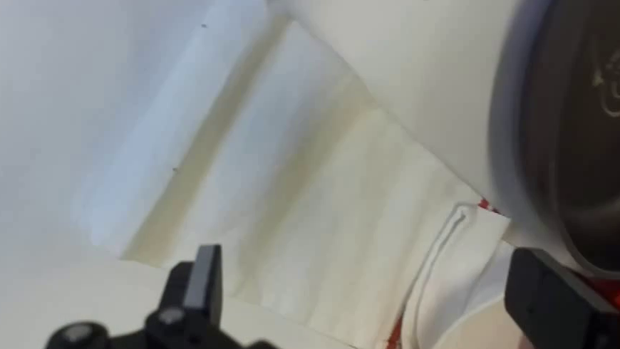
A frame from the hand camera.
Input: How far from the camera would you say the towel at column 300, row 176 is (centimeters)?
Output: 30.5 centimeters
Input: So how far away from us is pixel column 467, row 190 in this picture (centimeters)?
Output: 39.0 centimeters
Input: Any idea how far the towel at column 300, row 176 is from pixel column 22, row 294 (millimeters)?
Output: 159 millimeters
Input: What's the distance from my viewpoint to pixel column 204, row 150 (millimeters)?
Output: 267 millimeters
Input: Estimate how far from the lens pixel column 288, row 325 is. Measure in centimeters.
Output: 33.8 centimeters
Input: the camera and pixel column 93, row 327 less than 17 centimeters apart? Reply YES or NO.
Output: YES
